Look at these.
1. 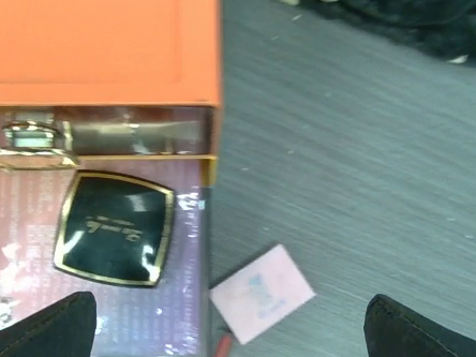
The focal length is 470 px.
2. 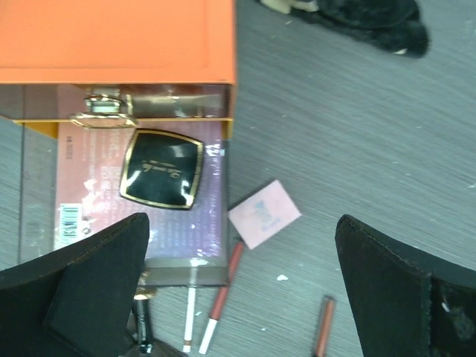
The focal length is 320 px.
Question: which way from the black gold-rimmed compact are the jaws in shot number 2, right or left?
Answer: Right

